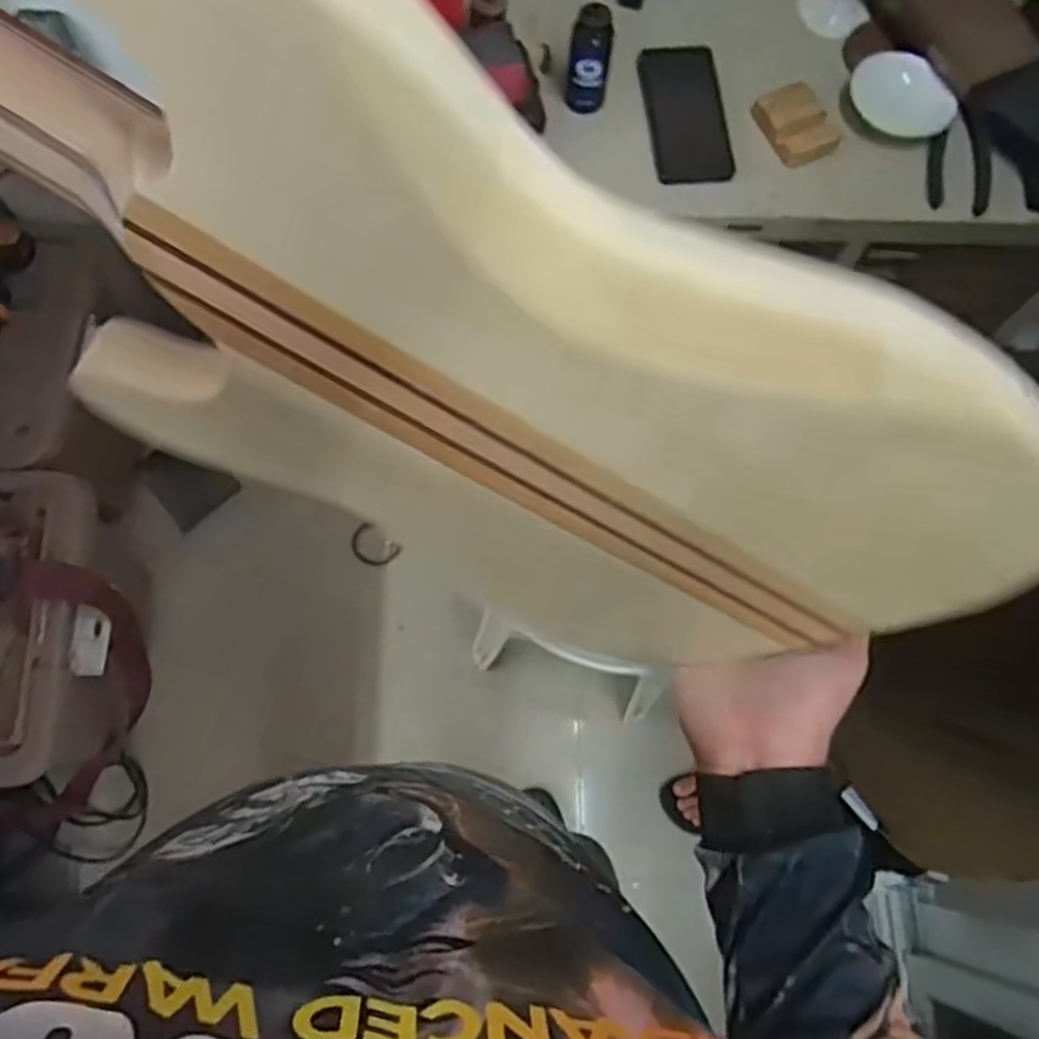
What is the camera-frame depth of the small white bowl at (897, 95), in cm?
79.9
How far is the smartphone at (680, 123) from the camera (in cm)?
81.9
